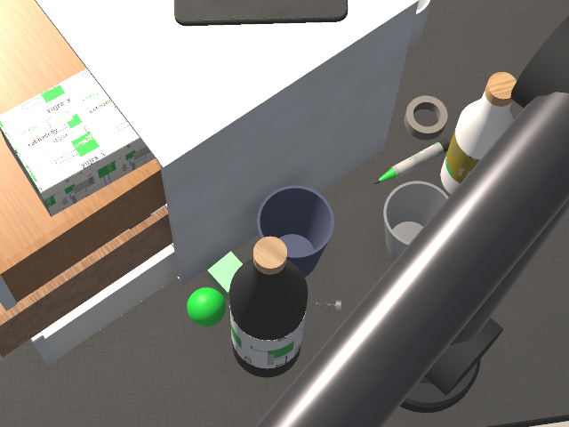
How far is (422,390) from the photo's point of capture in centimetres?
135.0

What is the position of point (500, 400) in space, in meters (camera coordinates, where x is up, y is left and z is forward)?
(-0.204, -0.234, 1.384)

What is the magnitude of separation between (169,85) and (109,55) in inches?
2.45

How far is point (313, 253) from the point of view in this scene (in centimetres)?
132.3

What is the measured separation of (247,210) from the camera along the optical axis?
1353mm

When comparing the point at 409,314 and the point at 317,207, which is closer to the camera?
the point at 409,314

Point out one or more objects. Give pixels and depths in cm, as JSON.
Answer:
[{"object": "bottle", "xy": [268, 310], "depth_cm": 119.3}, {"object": "marker", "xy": [415, 161], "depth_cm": 146.9}]

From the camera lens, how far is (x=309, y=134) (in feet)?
4.218

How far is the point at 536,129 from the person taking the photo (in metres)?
0.923

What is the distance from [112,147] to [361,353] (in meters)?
0.393

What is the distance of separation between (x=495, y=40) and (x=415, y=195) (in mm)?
264

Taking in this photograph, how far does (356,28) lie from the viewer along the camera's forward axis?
116.6 cm

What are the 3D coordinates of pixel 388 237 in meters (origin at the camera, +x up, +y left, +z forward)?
(-0.026, -0.113, 1.390)

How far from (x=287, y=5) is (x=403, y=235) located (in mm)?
379

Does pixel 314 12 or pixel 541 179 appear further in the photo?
pixel 314 12

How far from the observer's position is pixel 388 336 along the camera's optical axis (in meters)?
0.878

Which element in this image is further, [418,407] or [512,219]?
[418,407]

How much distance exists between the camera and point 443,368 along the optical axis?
124.4cm
